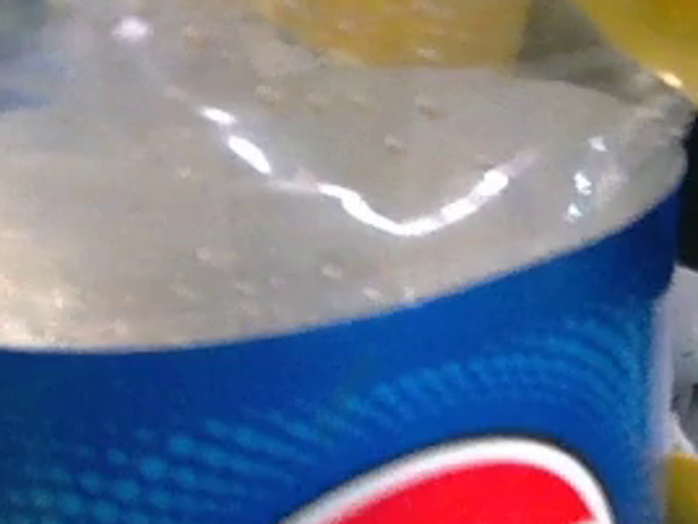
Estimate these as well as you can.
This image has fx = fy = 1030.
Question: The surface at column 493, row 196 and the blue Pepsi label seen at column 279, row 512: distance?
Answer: About 18mm.

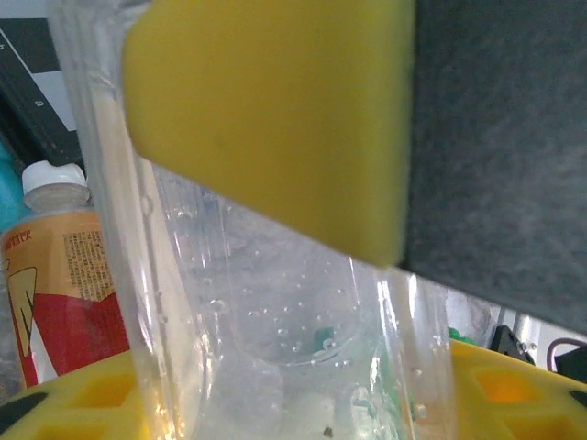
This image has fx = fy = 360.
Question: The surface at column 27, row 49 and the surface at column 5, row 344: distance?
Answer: About 169mm.

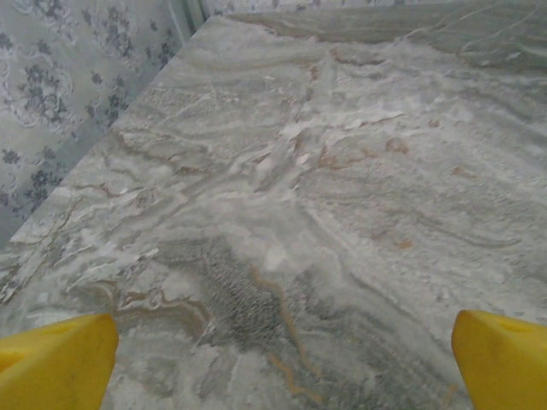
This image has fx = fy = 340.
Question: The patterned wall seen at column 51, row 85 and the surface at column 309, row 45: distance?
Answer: About 235mm.

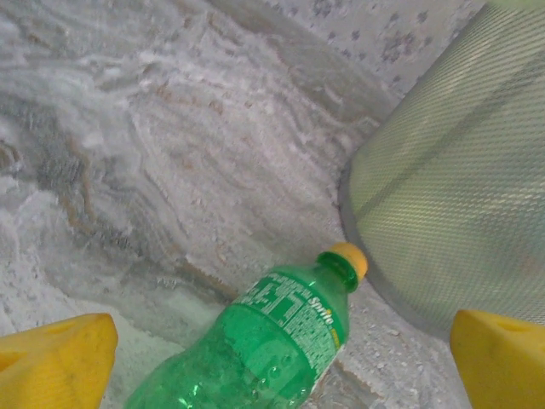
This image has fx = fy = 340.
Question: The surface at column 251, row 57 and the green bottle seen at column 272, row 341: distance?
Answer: About 302mm.

